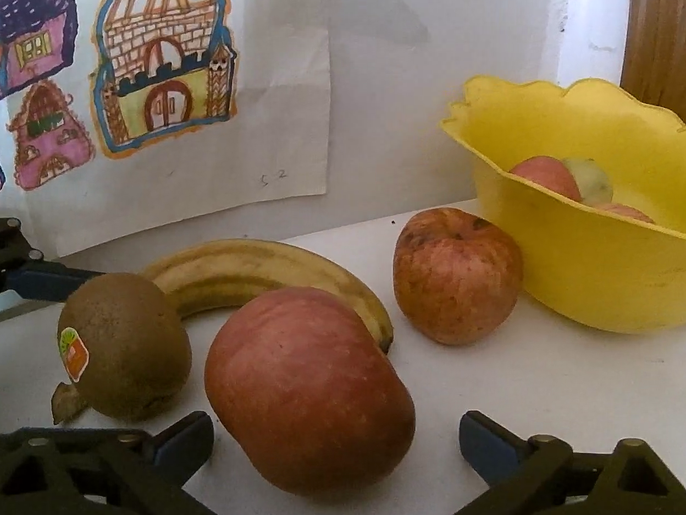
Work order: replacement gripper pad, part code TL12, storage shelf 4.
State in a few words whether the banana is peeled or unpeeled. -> Unpeeled
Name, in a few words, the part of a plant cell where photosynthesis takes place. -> The chloroplast
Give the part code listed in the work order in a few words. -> TL12
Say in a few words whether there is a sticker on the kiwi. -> Yes, there is.
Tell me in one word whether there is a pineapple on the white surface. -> No
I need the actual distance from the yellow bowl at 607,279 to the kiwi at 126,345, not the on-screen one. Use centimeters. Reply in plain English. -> Just about 20.0 centimetres.
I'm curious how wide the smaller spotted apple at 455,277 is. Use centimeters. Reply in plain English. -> Best guess: 6.1 centimetres.
